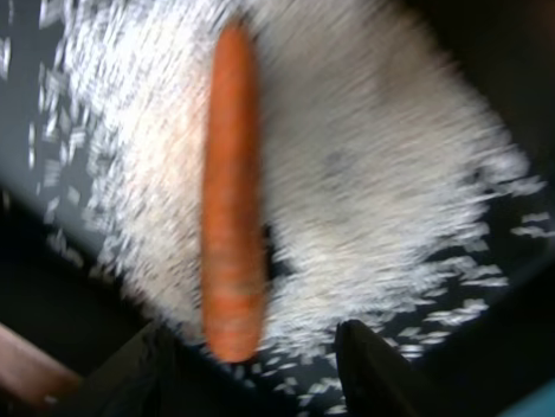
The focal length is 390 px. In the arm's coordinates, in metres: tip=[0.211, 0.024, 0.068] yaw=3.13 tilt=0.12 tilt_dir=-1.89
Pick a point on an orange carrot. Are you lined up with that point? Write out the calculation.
Orange carrot: pixel (233, 277)
Spot straight below the gripper: (243, 247)
Gap right in the picture ≈ -0.003 m
Gap up in the picture ≈ -0.012 m
Picture right, in the arm's axes = (cos(yaw), sin(yaw)) = (cos(3.13), sin(3.13)) = (-1.000, 0.012)
Picture up, in the arm's axes = (-sin(yaw), cos(yaw)) = (-0.012, -1.000)
Move = gap right · picture right + gap up · picture up = -0.003 · (-1.000, 0.012) + (-0.012) · (-0.012, -1.000) = (0.003, 0.012) m
Goal = tip + move = (0.211, 0.024) + (0.003, 0.012) = (0.214, 0.036) m
Length of the move = √(0.003² + 0.012²) = 0.012 m
Lined up (within 0.02 m)? 0.012 < 0.02, so yes
